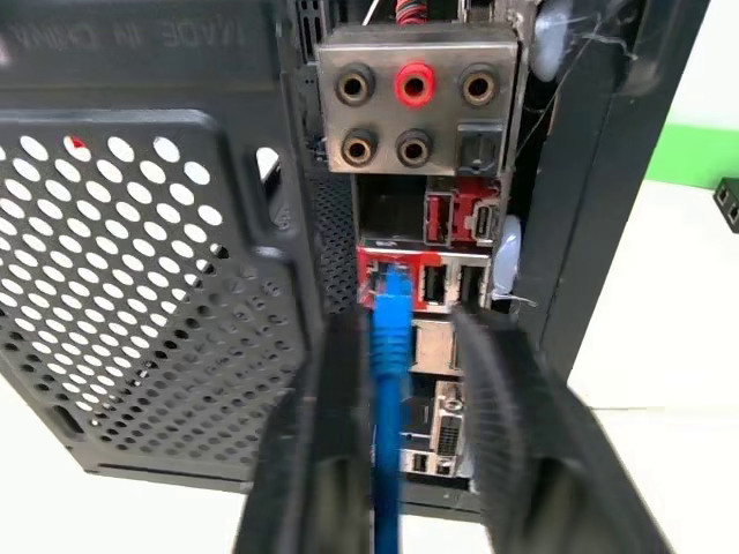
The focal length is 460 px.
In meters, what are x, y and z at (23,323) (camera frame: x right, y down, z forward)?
(-0.132, 0.018, 0.175)

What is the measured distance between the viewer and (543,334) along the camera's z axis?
0.450ft

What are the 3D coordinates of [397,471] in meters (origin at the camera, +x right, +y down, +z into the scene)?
(0.006, 0.036, 0.084)

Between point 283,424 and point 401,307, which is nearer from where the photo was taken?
point 283,424

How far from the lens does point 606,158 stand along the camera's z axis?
4.04 inches

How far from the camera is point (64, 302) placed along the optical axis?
0.543ft

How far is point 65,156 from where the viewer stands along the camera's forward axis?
0.124 metres

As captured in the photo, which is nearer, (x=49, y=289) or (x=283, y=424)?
(x=283, y=424)

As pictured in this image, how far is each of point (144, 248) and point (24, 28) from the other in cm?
6.4

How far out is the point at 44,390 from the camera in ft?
0.650

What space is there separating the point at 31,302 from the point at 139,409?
63mm

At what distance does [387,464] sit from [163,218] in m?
0.096

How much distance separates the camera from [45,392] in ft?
0.649

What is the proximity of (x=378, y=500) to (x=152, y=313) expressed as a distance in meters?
0.118

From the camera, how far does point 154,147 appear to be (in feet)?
0.383

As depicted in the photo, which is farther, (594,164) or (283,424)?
(594,164)

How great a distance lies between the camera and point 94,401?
0.198m
